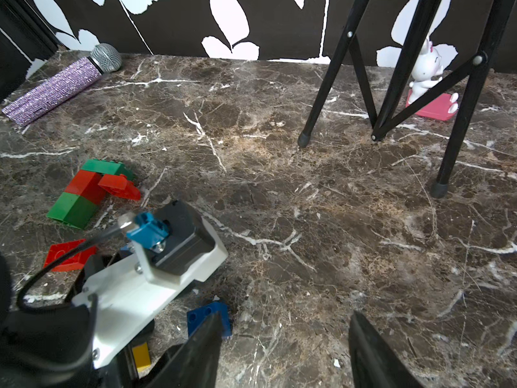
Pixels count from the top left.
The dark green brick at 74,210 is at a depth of 31.1 centimeters.
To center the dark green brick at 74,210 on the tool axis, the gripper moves 29.8 centimeters left and 6.4 centimeters down.
